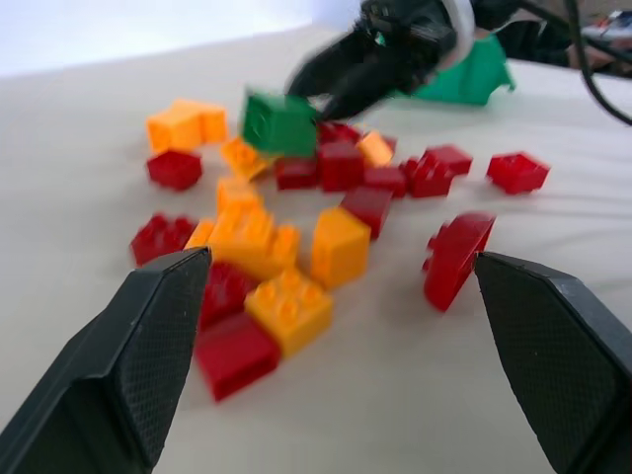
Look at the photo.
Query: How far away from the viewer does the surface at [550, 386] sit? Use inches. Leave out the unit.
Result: 2.8
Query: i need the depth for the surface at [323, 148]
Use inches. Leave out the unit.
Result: 11.7
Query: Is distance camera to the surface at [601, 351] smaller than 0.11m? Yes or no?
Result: Yes
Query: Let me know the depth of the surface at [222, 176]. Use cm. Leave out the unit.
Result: 31.2
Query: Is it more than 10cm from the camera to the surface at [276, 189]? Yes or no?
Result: Yes
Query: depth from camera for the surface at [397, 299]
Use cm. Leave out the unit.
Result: 20.7
